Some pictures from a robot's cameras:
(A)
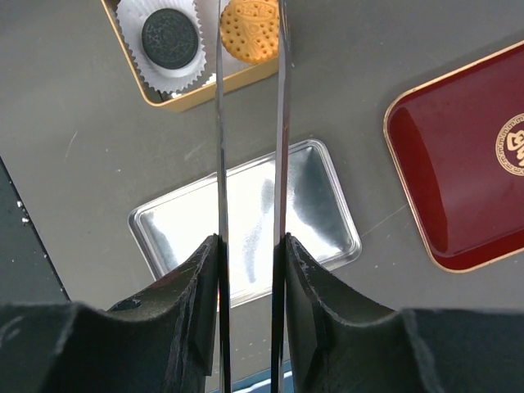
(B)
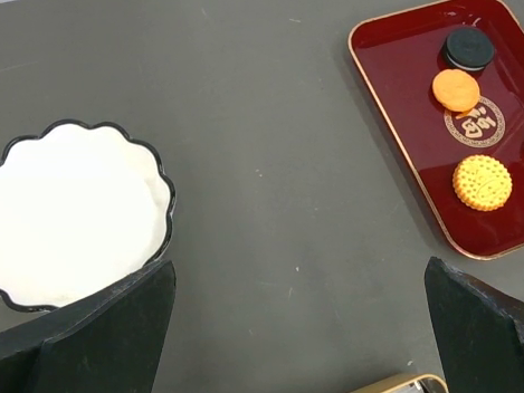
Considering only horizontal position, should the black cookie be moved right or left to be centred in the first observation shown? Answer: right
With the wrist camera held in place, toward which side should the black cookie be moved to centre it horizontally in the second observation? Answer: left
